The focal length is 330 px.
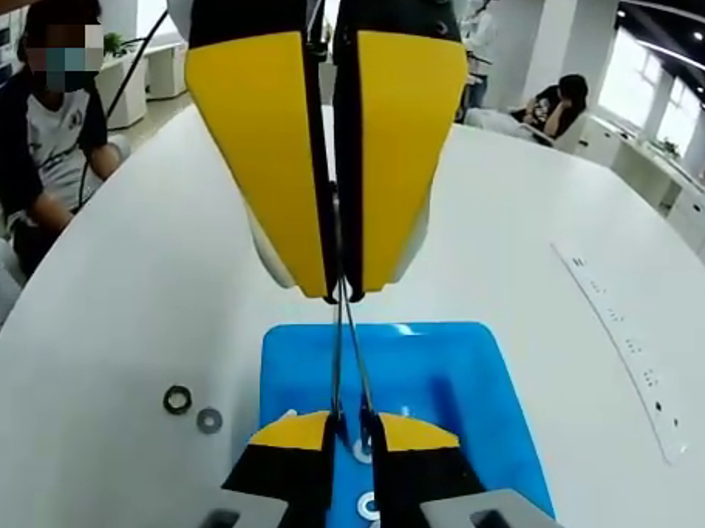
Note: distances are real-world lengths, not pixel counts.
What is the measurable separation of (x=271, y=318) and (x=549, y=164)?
2.229ft

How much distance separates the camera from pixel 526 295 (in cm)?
27.3

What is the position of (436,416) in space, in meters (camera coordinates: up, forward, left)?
(-0.092, 0.178, -0.051)

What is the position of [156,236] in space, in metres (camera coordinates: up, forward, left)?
(0.026, 0.270, 0.185)

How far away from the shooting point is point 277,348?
148 mm

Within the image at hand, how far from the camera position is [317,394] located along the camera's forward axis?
0.591 ft

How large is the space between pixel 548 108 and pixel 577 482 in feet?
7.57

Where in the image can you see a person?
(47,138)

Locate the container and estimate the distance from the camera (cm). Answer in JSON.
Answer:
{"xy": [480, 385], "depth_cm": 16.4}

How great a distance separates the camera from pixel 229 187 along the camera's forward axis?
348mm

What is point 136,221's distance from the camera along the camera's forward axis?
0.934 ft

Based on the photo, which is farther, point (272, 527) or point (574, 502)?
point (574, 502)

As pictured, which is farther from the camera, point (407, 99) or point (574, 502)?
point (574, 502)

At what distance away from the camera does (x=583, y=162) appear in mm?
718

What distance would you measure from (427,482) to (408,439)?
2.0 cm

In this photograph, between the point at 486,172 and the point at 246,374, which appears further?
the point at 486,172

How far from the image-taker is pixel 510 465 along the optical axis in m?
0.12

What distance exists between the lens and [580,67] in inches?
108.04

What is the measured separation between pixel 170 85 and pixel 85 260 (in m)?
4.21
